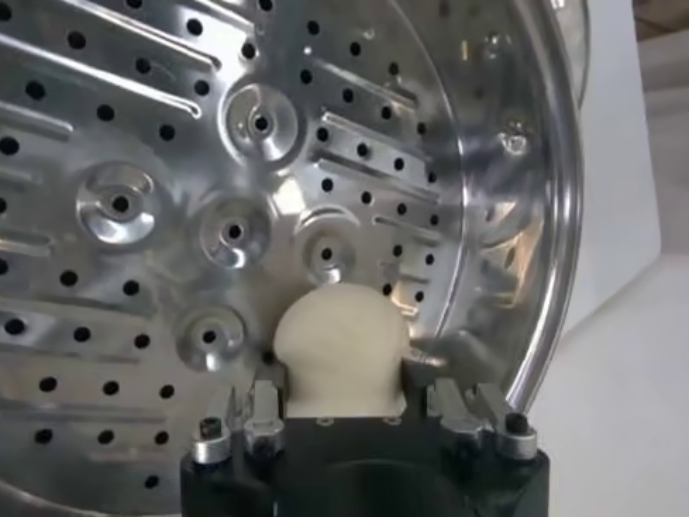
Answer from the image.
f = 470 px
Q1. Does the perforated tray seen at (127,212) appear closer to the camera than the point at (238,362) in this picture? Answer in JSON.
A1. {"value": true}

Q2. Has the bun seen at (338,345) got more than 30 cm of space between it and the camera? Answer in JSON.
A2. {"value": false}

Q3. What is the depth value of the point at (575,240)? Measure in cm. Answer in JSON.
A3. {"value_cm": 23.2}

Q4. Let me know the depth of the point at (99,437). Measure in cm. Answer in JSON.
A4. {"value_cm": 20.3}

